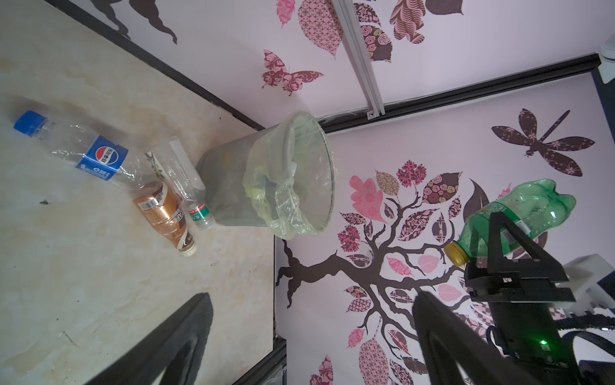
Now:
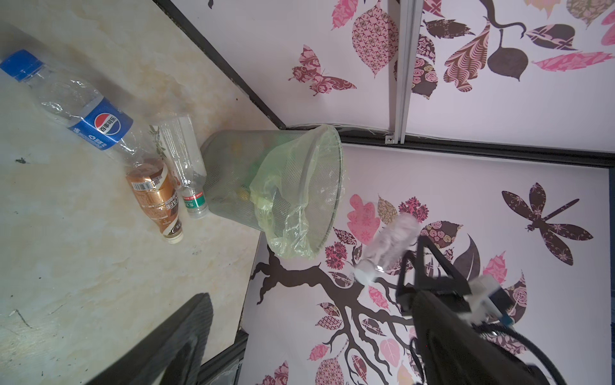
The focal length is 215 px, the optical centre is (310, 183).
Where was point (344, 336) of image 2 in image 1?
[376, 314]
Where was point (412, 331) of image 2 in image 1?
[440, 290]
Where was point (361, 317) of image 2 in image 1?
[388, 290]
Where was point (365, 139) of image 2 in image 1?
[349, 122]
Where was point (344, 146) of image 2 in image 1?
[331, 133]
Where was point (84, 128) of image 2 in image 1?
[88, 163]
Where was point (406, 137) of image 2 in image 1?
[386, 107]
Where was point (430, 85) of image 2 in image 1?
[386, 48]
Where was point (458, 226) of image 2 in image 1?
[459, 174]
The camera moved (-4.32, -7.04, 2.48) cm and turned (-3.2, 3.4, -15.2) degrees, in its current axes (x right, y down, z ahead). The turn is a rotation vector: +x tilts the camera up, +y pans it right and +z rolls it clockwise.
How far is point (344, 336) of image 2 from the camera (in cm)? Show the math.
Match in image 1: (376, 314)
Lens distortion: small, but non-square pixels can throw off triangulation
Depth ≈ 67.5 cm
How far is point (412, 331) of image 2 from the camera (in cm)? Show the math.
Match in image 1: (440, 290)
Lens distortion: small, but non-square pixels can throw off triangulation
Depth ≈ 61.9 cm
